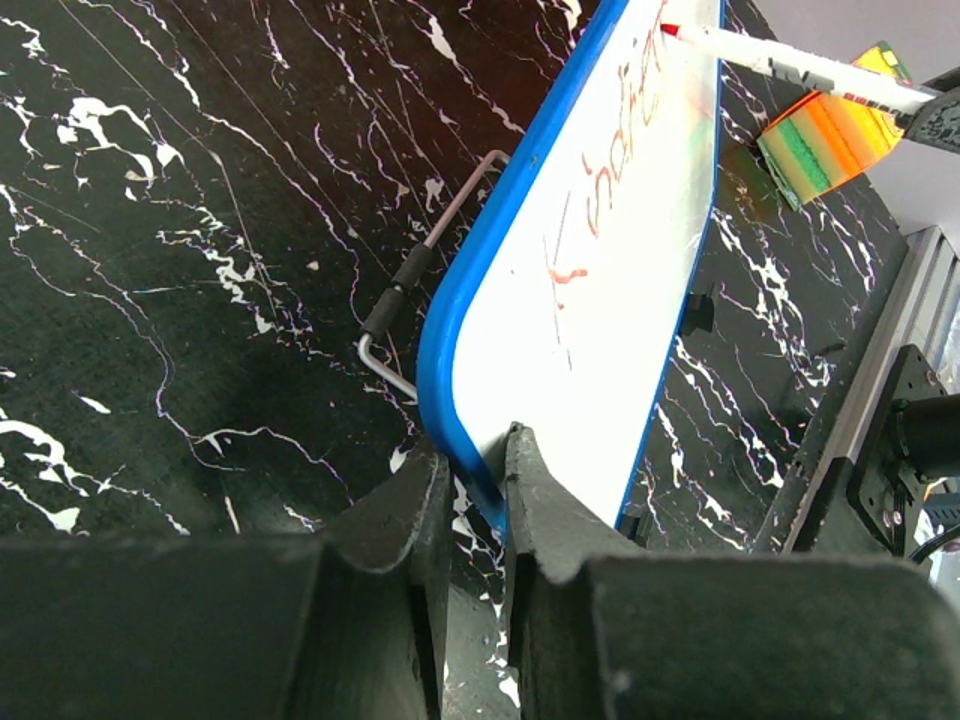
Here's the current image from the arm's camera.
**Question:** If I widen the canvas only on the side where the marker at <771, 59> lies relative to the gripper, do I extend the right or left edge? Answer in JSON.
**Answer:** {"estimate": "right"}

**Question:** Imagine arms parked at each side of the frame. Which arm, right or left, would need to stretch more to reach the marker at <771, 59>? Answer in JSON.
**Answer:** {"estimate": "left"}

